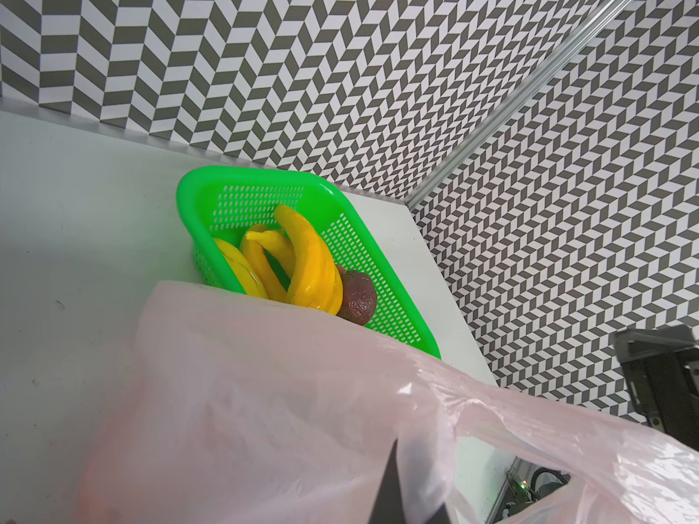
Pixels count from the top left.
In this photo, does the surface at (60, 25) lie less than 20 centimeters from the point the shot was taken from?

no

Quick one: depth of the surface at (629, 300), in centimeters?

56.1 centimeters, roughly.

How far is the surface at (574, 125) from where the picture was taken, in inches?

I'd estimate 25.0 inches.

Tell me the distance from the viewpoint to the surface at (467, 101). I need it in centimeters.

I'd estimate 67.9 centimeters.

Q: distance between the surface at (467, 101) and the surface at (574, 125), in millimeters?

259 millimeters

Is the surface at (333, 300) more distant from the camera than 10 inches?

yes

